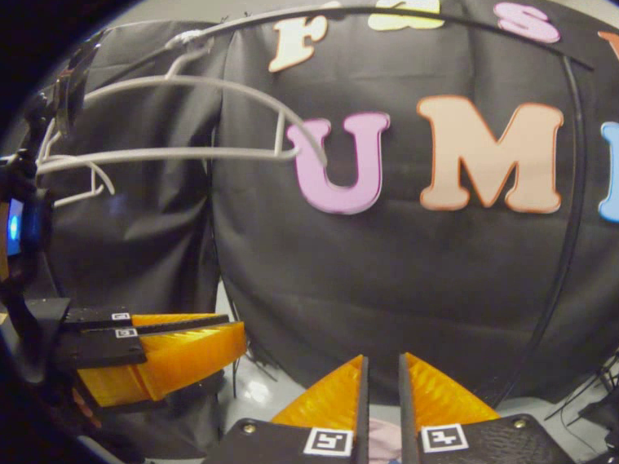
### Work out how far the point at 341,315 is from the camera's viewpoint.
748 mm

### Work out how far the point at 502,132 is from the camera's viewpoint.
415 mm

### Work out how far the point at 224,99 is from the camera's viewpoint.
835 mm

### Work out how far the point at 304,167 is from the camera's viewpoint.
727 mm

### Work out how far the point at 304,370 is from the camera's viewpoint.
944 mm

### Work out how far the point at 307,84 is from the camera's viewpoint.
652 mm

